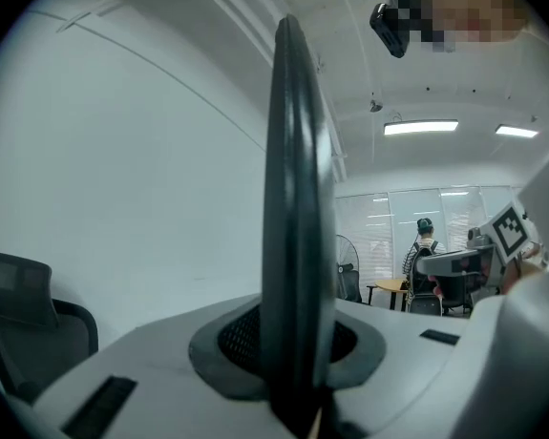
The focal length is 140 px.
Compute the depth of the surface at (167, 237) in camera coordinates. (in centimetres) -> About 55.9cm
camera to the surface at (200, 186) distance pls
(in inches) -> About 28.6in
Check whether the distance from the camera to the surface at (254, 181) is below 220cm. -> Yes
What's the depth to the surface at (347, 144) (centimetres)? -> About 279.0cm
